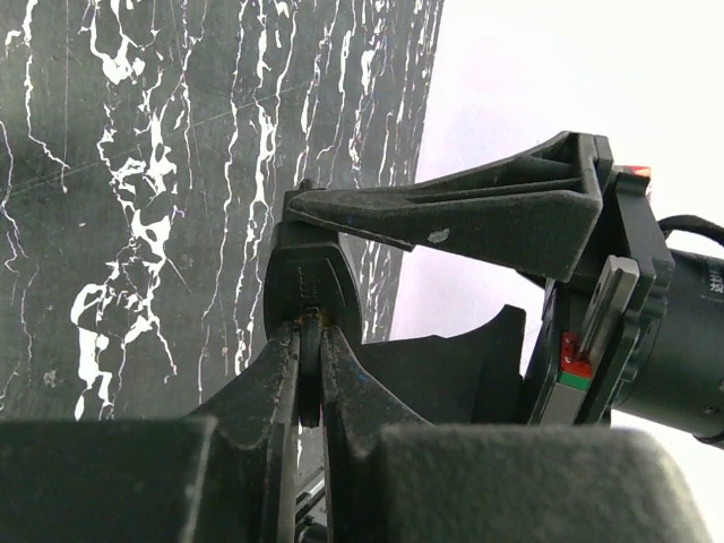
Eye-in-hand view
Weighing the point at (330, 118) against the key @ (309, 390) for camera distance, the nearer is the key @ (309, 390).
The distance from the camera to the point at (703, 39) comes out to 62.0 centimeters.
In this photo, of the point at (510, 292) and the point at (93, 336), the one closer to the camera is the point at (93, 336).
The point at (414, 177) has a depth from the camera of 70.1 centimeters.
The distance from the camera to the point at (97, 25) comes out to 19.8 centimeters.
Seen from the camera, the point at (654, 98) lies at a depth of 63.7 centimeters.
